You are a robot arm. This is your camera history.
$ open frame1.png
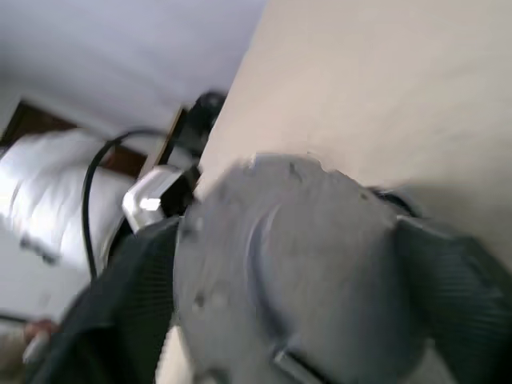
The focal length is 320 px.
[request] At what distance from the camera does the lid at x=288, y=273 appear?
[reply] 0.079 meters
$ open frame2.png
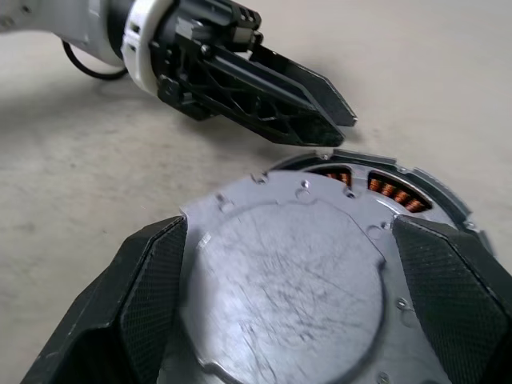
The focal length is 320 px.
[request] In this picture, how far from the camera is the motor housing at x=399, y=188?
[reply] 0.129 meters
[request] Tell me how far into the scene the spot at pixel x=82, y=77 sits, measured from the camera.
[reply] 0.242 meters
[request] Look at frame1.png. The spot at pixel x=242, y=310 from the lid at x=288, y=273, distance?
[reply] 0.014 meters
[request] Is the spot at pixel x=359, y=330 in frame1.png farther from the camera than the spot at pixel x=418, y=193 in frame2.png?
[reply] no
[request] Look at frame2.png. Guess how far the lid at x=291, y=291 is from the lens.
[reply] 0.088 meters
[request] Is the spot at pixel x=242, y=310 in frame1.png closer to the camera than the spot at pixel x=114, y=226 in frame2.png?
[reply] yes
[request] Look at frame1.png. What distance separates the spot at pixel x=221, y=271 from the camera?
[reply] 0.081 meters
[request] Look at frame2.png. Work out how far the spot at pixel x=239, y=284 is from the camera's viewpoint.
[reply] 0.091 meters
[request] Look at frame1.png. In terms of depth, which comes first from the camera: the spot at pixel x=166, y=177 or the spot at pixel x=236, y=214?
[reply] the spot at pixel x=236, y=214
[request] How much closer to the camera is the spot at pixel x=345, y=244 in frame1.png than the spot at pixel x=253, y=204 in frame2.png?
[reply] 0.022 meters
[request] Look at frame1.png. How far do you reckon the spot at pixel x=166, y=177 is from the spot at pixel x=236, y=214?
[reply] 0.134 meters
